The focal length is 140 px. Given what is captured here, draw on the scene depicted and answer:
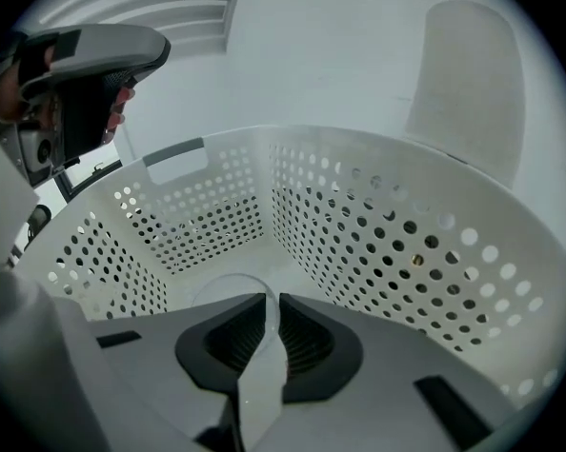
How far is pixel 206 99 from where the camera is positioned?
33.1 cm

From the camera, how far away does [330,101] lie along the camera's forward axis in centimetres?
37.7

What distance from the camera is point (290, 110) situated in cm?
46.0

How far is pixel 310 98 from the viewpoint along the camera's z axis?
1.374 ft

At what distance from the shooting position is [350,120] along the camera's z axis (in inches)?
14.29

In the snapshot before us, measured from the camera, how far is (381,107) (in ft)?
0.883

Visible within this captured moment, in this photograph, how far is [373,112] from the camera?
29.7 centimetres

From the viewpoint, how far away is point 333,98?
362 mm

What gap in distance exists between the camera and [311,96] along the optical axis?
0.413 m
